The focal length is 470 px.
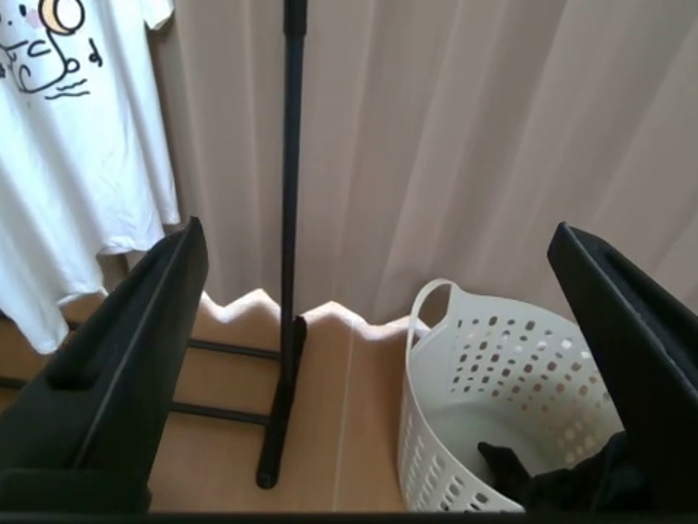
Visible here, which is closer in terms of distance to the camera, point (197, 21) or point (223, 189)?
point (197, 21)

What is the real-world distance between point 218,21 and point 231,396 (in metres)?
0.733

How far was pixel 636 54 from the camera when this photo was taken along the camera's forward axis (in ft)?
2.397

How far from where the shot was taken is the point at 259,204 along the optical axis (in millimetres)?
1049

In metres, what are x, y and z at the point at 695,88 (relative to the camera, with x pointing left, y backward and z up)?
(-0.553, -0.755, 0.277)

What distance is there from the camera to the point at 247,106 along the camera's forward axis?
890 millimetres

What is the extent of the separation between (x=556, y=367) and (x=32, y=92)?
970mm

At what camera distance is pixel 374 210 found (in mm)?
990

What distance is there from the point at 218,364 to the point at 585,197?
2.793 ft

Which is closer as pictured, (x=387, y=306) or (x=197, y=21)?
(x=197, y=21)

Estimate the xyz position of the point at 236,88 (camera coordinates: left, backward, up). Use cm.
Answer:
(20.2, -85.0, 31.1)

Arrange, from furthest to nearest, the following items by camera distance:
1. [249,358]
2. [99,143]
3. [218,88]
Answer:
[249,358] > [218,88] > [99,143]

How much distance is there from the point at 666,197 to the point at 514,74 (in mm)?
399

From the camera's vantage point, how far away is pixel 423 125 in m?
0.822

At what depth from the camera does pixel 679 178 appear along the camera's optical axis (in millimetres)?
868

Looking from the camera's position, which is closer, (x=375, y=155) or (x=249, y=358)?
(x=375, y=155)

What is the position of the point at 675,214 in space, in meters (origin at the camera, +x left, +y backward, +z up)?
(-0.634, -0.921, 0.092)

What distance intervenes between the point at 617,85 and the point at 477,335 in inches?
19.17

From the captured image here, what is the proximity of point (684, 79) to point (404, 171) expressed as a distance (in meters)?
0.463

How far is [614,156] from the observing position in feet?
2.787

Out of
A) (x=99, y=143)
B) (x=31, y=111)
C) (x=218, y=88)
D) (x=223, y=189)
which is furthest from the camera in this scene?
(x=223, y=189)

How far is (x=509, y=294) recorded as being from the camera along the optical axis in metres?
1.109

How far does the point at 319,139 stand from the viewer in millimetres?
889
